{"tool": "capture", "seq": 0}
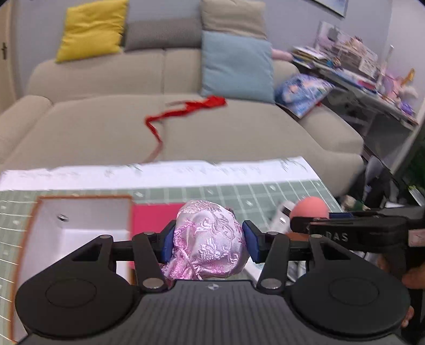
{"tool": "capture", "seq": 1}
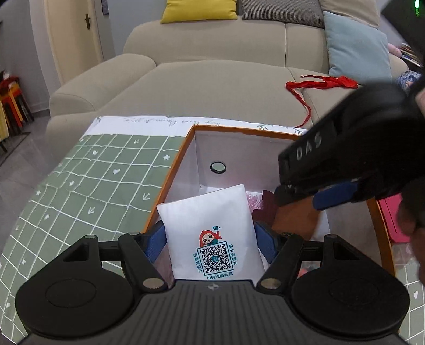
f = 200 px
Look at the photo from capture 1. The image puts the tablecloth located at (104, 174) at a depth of 35.6 centimetres.
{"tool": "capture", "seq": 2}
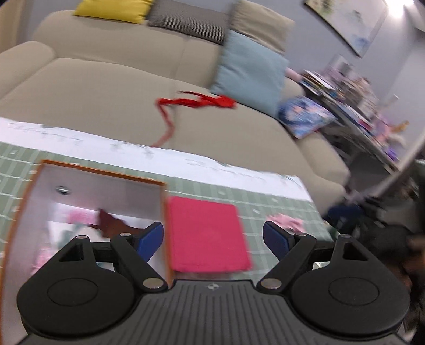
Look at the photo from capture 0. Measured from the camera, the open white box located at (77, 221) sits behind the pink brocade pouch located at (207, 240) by 23.8 centimetres.
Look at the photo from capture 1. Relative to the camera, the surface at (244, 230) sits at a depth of 13.3 centimetres.
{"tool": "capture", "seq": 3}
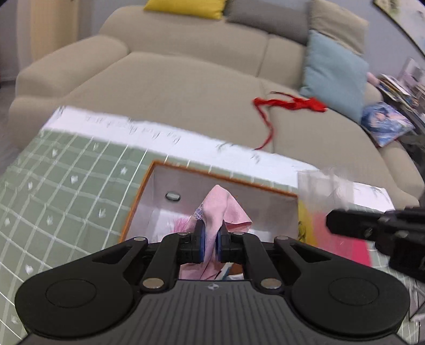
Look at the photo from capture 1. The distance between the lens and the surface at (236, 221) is 13.5 centimetres.
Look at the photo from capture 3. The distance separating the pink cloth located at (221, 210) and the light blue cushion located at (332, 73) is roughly 108.7 centimetres.
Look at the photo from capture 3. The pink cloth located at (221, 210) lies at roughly 13.7 centimetres from the camera.
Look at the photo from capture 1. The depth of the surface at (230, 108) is 54.0 centimetres.
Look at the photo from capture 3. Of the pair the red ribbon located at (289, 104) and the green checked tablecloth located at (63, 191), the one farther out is the red ribbon.
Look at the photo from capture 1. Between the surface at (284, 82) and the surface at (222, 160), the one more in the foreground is the surface at (222, 160).
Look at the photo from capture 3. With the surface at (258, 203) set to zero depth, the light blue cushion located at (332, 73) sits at 55.5 centimetres.
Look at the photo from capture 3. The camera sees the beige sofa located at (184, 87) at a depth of 66.0 centimetres.
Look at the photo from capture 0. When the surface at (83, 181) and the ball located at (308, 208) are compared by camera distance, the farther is the surface at (83, 181).
